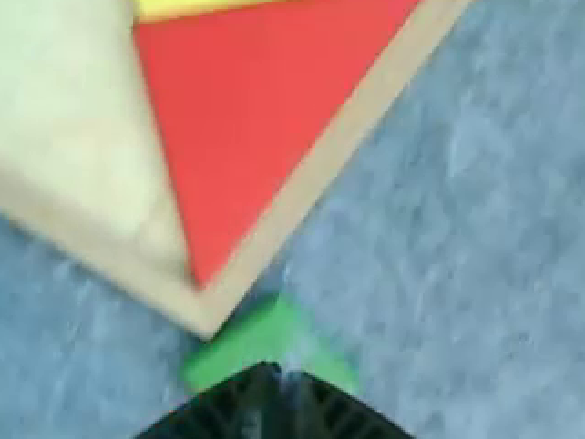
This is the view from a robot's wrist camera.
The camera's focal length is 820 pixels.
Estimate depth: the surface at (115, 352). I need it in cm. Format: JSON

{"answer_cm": 22}

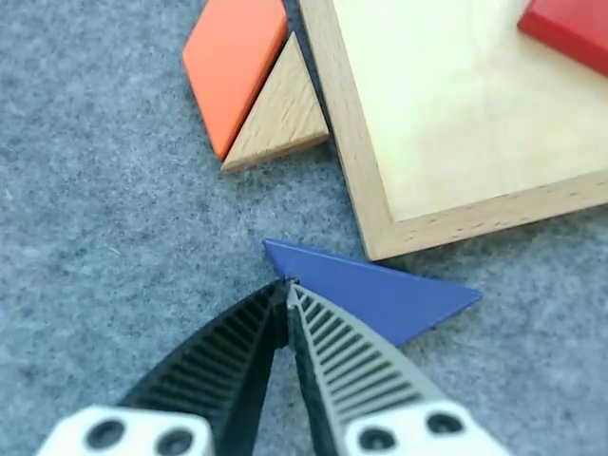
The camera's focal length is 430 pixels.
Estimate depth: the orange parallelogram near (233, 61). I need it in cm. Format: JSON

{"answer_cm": 13}

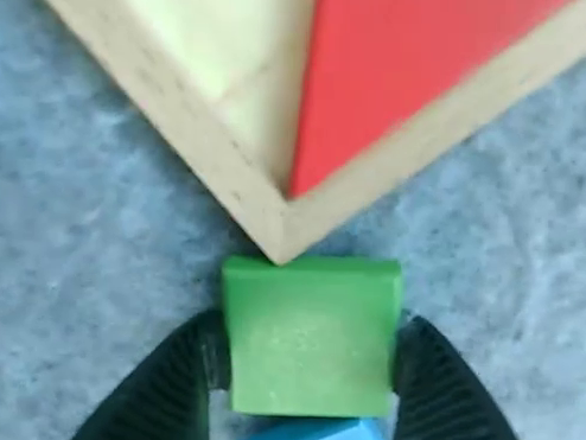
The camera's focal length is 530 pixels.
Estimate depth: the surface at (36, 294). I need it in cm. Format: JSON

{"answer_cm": 12}

